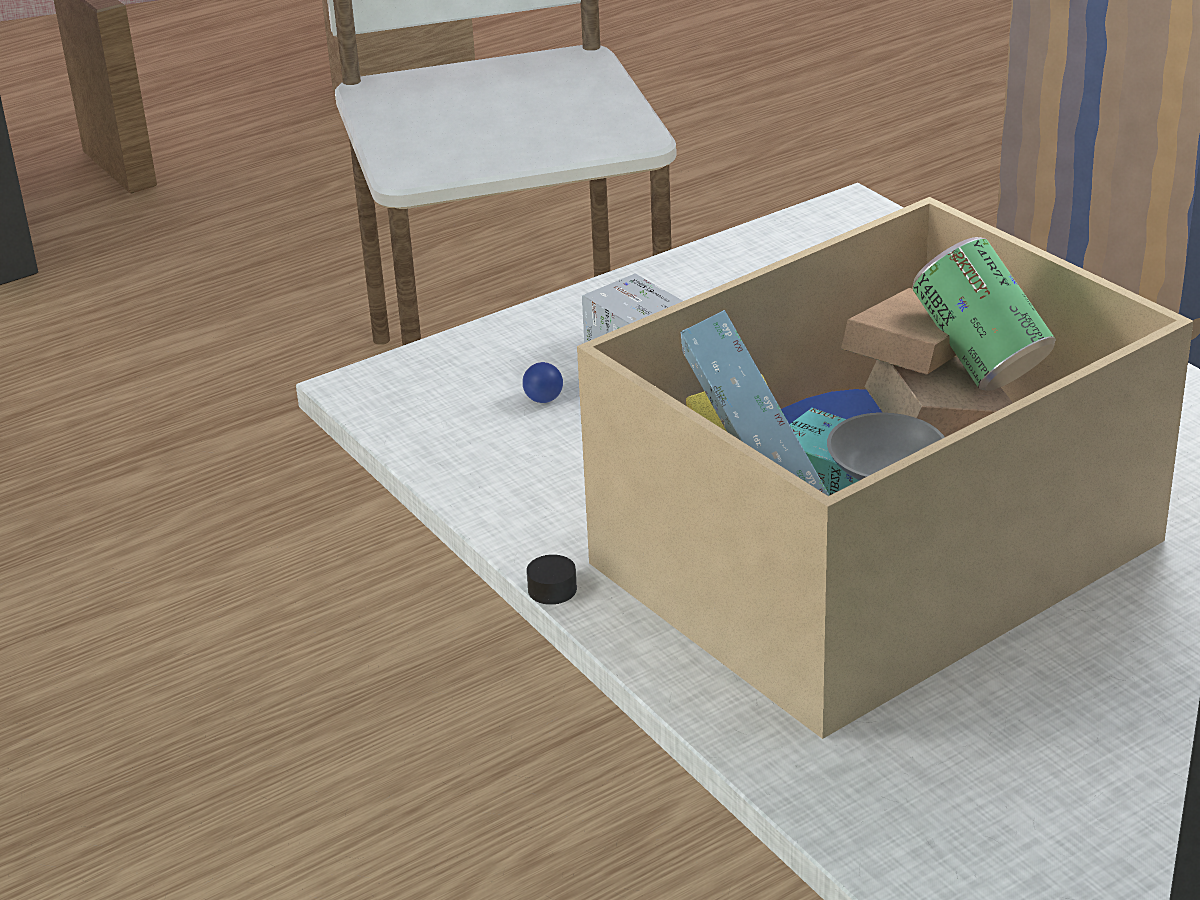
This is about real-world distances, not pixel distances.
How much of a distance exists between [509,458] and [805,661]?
46.6cm

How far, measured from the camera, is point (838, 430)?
5.541ft

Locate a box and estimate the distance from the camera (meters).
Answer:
(899,334), 1.707 meters

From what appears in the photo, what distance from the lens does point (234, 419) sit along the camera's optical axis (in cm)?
328.0

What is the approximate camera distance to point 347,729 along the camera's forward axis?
2653 mm

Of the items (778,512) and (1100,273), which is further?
(1100,273)

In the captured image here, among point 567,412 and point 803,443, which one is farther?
point 567,412

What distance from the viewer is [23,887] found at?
2444 mm

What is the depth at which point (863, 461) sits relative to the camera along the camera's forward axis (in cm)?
168.2

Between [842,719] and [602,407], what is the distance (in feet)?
1.04

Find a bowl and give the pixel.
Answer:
[878, 441]

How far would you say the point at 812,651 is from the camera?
5.217 ft

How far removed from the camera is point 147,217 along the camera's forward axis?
3878 mm

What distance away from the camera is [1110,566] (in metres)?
1.78

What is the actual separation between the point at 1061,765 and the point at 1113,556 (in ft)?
0.84

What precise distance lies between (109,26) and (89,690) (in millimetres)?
1519

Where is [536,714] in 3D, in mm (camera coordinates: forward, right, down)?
(2662, -81, 336)

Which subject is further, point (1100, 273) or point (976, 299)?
point (1100, 273)

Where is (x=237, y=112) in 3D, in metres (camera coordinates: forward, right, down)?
(4.256, -0.736, -0.685)
